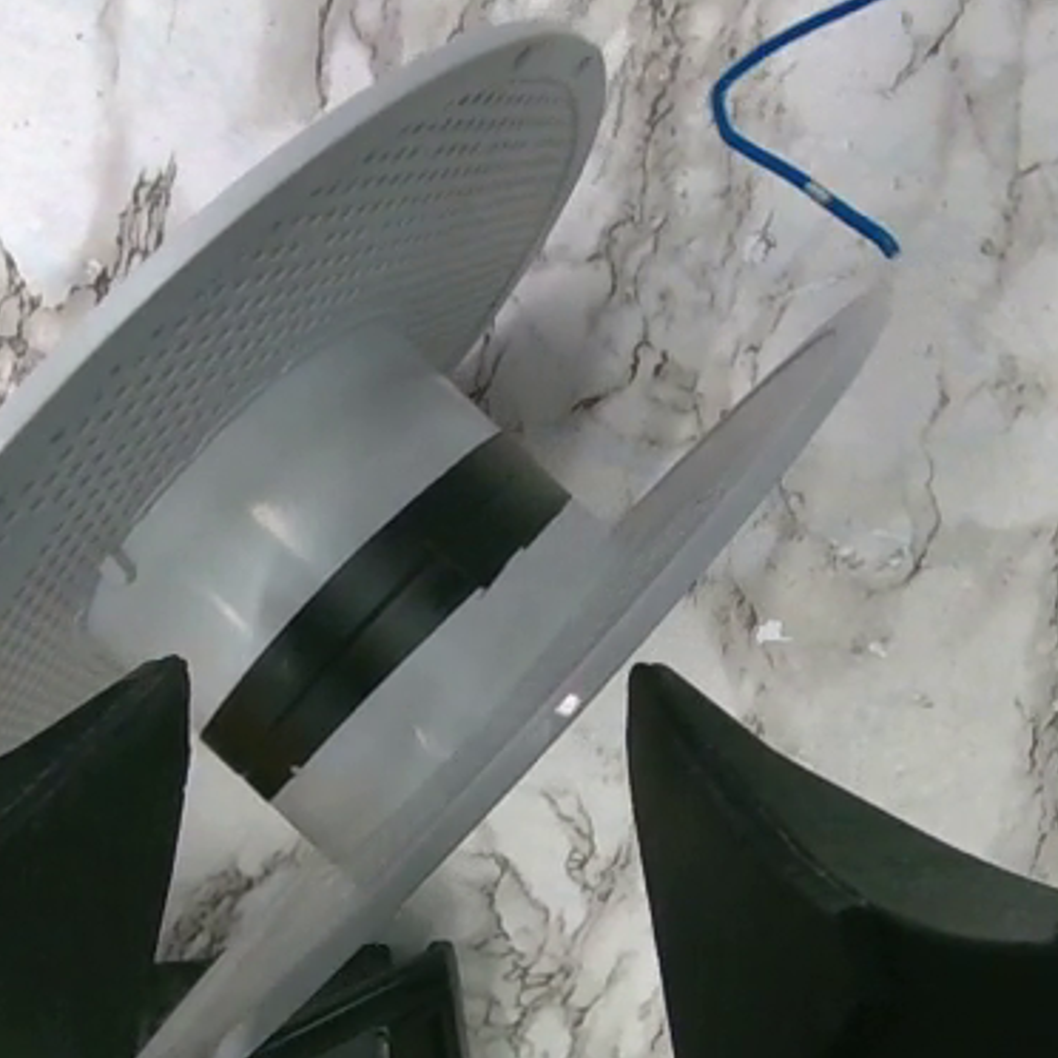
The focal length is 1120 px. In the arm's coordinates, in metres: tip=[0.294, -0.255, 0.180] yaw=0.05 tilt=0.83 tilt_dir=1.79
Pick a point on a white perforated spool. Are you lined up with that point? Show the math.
White perforated spool: pixel (410, 206)
Where the gripper would land if it went straight down: (440, 662)
Offset right in the image ≈ -0.005 m
Offset up in the image ≈ 0.070 m
Image right, in the arm's axes = (cos(yaw), sin(yaw)) = (cos(0.05), sin(0.05)) = (0.999, 0.050)
Image up, in the arm's axes = (-sin(yaw), cos(yaw)) = (-0.050, 0.999)
Move = offset right · image right + offset up · image up = -0.005 · (0.999, 0.050) + 0.070 · (-0.050, 0.999) = (-0.008, 0.070) m
Target = tip + move = (0.294, -0.255) + (-0.008, 0.070) = (0.286, -0.185) m
Length of the move = √((-0.008)² + 0.070²) = 0.070 m
Lined up (within 0.02 m)? 0.070 ≥ 0.02, so no
